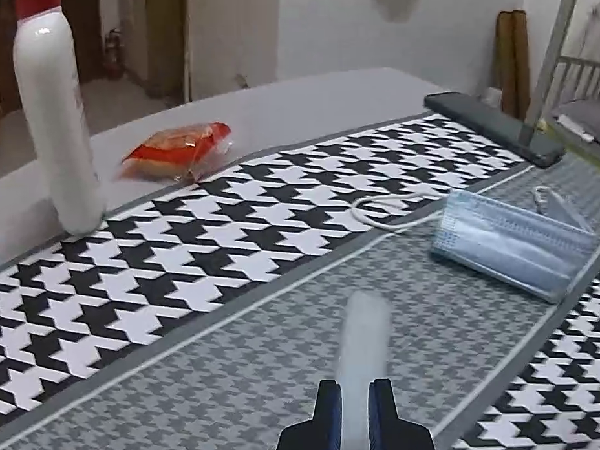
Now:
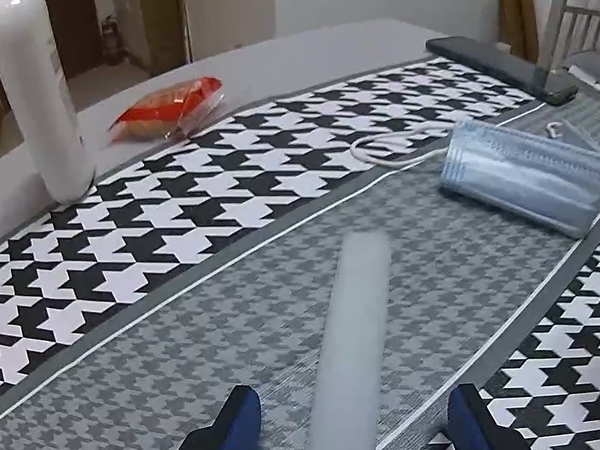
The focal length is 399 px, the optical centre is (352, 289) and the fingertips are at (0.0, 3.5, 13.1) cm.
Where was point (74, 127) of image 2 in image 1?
[90, 161]
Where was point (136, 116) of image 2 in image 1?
[148, 156]
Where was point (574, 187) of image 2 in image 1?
[554, 258]
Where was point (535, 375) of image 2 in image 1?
[507, 428]
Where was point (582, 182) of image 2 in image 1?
[562, 253]
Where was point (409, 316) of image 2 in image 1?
[400, 373]
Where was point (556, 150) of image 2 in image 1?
[540, 223]
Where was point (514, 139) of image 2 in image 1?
[503, 212]
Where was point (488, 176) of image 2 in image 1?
[476, 245]
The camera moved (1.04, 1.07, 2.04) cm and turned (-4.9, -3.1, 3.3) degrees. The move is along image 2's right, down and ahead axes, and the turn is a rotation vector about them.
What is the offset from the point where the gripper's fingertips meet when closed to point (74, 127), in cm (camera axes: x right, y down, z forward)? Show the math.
Same point in image 1: (90, 161)
Lens distortion: too large to triangulate
Estimated depth ≈ 18.3 cm
Right of the camera ≈ -16.9 cm
Down from the camera ≈ -9.8 cm
Offset = (right, down, depth) - fingertips = (-16.9, -9.8, 18.3) - (0.0, 3.5, 13.1) = (-16.9, -13.3, 5.2) cm
Between the fingers? no
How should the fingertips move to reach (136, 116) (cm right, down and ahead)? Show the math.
Same point in image 1: (148, 156)
Lens distortion: too large to triangulate
Estimated depth ≈ 23.7 cm
Right of the camera ≈ -15.6 cm
Down from the camera ≈ -12.4 cm
Offset = (right, down, depth) - fingertips = (-15.6, -12.4, 23.7) - (0.0, 3.5, 13.1) = (-15.6, -15.9, 10.6) cm
Between the fingers? no
